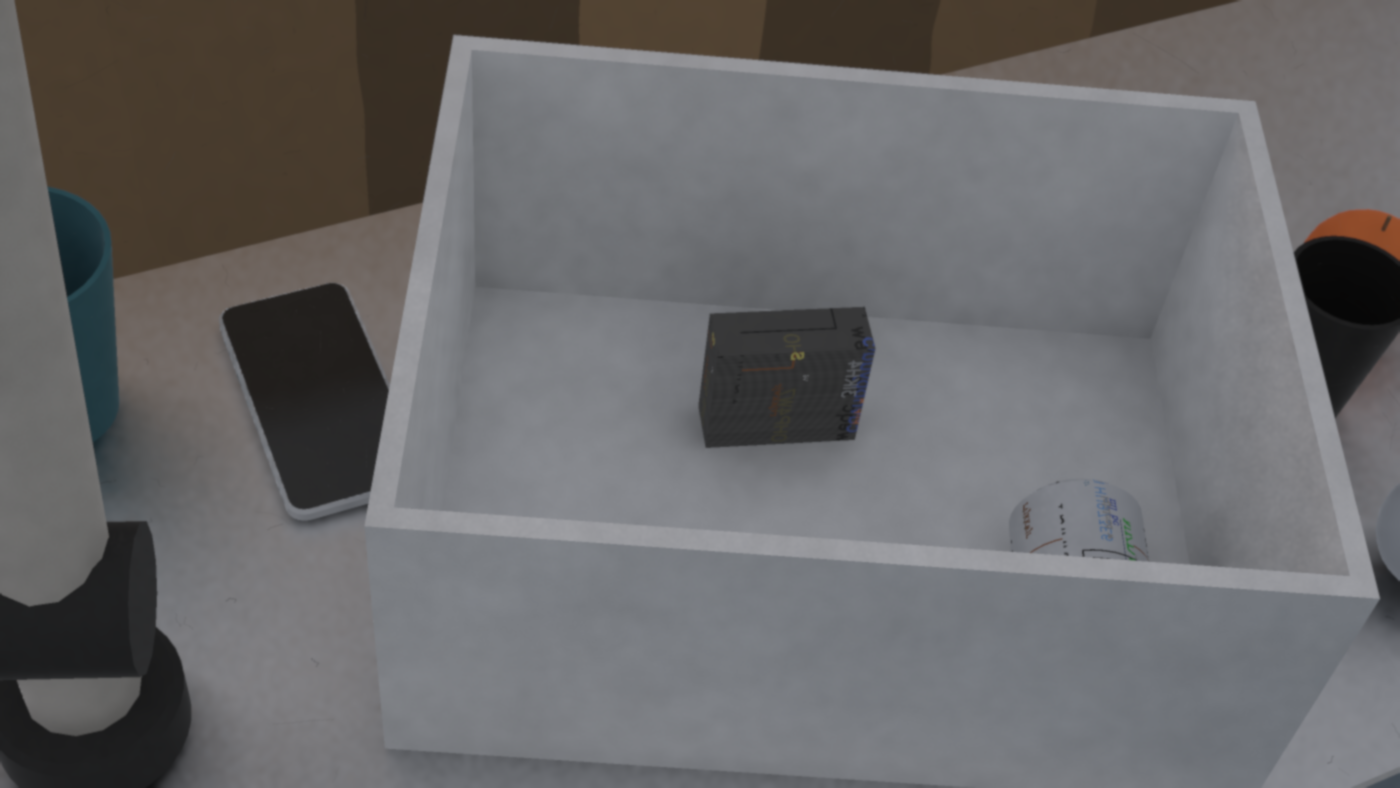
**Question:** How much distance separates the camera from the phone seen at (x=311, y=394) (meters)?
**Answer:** 0.974

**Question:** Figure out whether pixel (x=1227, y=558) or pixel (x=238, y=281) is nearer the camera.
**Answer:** pixel (x=1227, y=558)

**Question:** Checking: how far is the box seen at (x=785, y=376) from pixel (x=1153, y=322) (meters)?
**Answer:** 0.237

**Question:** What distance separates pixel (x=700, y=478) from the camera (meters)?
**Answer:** 0.965

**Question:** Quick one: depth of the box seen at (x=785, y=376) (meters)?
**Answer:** 0.942

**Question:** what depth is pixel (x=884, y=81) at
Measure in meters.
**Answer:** 0.923

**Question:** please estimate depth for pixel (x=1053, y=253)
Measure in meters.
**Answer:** 1.007

